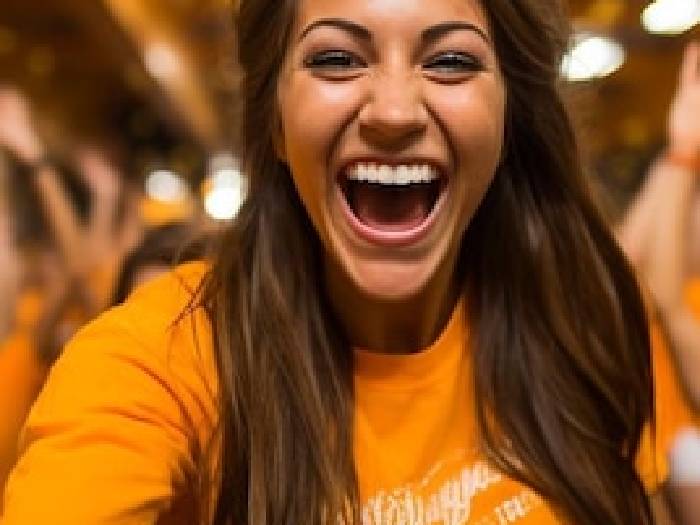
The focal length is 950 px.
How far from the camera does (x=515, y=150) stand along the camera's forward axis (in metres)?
1.17

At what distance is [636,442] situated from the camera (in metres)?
1.09

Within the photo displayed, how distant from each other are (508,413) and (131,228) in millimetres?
2749

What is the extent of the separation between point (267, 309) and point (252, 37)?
317 millimetres

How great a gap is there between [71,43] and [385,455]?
330 inches

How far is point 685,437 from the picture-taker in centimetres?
242

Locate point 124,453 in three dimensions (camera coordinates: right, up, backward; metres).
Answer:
(-0.19, -0.16, -0.83)

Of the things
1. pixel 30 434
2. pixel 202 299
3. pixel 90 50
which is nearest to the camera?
pixel 30 434

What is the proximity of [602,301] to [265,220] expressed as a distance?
415 mm

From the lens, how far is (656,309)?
175cm

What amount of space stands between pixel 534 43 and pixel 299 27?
281 mm

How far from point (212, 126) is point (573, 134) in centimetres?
1160

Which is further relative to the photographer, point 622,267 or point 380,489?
point 622,267

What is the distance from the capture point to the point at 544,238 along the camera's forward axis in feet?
3.77

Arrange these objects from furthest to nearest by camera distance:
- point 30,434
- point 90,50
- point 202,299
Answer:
point 90,50
point 202,299
point 30,434

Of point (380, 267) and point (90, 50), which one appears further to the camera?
point (90, 50)

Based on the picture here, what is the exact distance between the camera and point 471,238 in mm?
1173

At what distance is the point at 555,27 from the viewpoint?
1.11 metres

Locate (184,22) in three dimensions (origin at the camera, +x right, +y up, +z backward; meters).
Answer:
(-1.45, 2.12, -8.34)

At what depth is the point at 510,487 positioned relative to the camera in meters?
0.99

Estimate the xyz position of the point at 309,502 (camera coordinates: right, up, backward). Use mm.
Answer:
(-37, -227, -908)

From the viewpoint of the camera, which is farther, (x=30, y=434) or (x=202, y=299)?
(x=202, y=299)

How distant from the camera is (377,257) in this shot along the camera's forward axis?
37.9 inches
